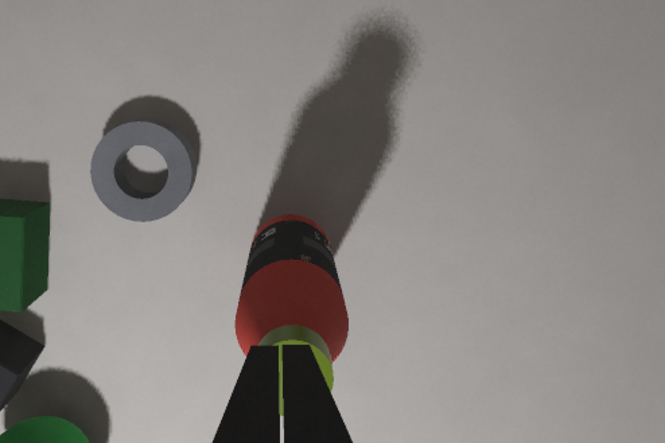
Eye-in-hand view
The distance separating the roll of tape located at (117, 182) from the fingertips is twenty-four centimetres.
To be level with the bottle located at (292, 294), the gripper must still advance twelve centimetres.
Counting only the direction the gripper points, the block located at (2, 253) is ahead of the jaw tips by twenty centimetres.
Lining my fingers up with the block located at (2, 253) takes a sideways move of sixteen centimetres left.
